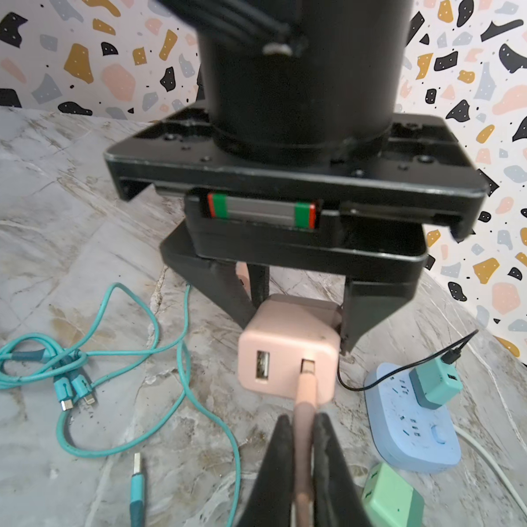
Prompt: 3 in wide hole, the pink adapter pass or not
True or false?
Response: true

